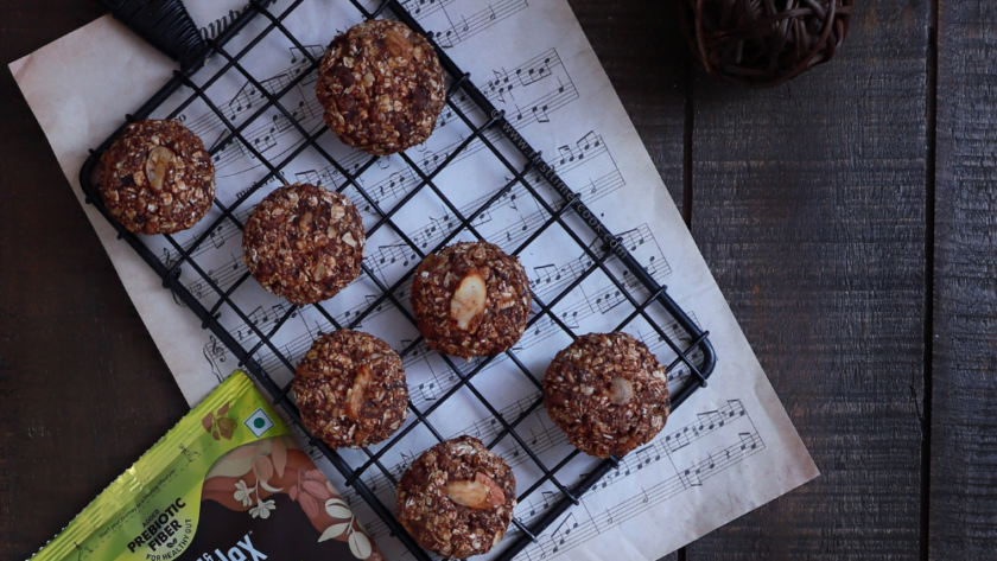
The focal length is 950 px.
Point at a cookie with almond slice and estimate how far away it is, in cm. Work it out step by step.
Location: (381, 87)
Edges: (362, 23), (399, 151)
Size in the image = sqrt((399 - 362)^2 + (151 - 23)^2) = 133 px
Real size ≈ 4.7 cm
Depth = focal length * real size / size in the image = 950 * 4.7 / 133 = 33.6 cm
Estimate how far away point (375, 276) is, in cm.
36.6
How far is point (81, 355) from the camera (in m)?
0.37
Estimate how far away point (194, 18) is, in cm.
36.1
